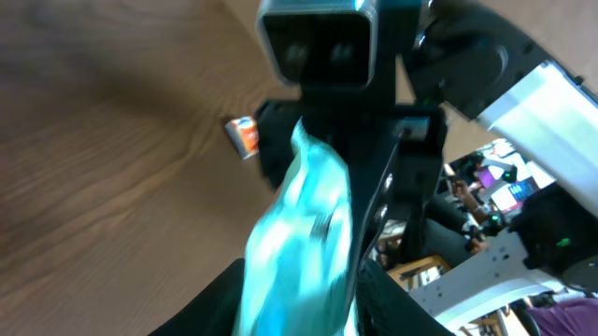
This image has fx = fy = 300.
Let me know the depth of the spot at (33, 274). (Unit: centimeters) No need to be exact. Number only. 27
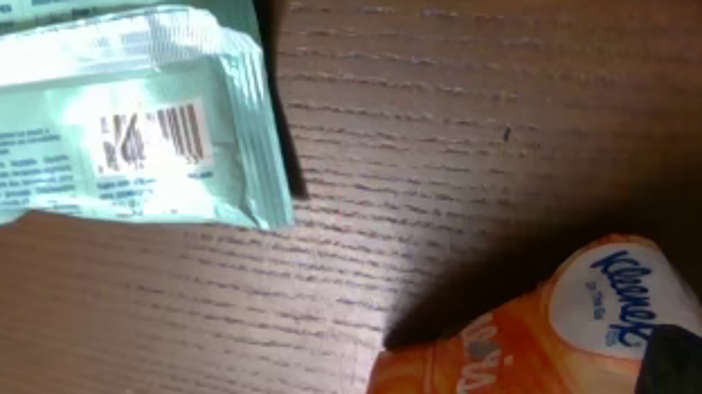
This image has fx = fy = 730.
Let me know the depth of the spot at (516, 228). (Unit: centimeters) No need to be exact. Number only. 17
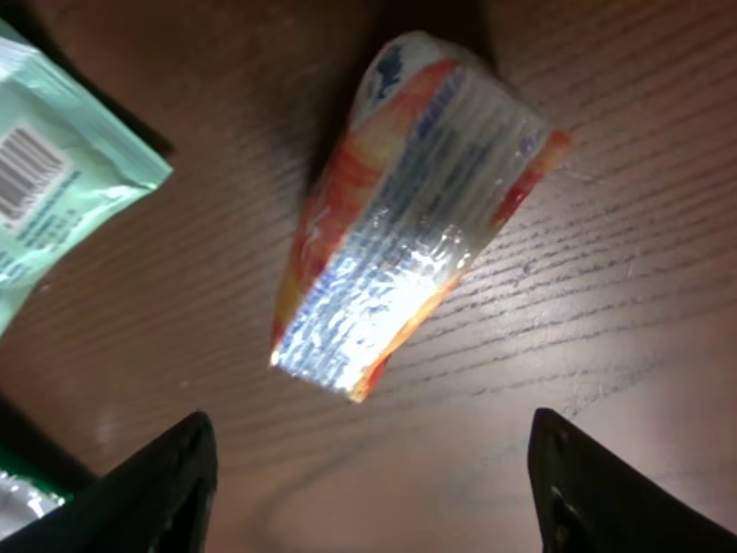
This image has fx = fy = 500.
Let me know the depth of the spot at (459, 129). (Unit: centimeters) No need to be exact. Number only. 8
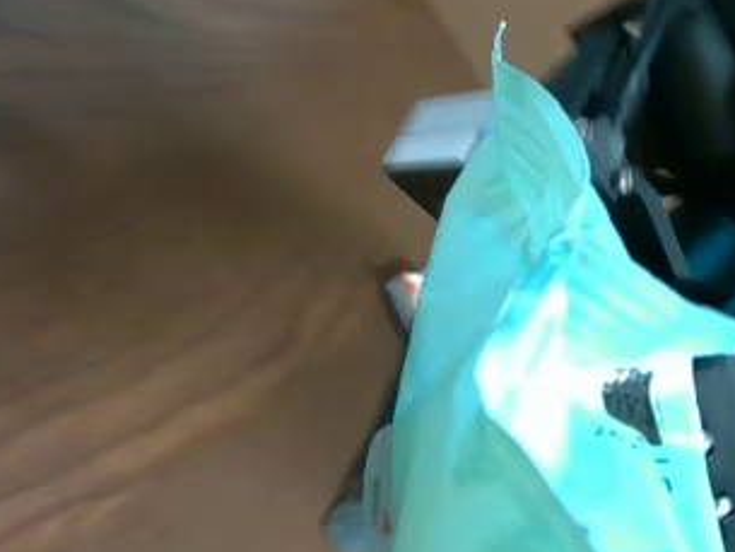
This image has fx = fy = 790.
Let me know the depth of the spot at (340, 396). (Unit: centimeters) No need to be exact. Number only. 52
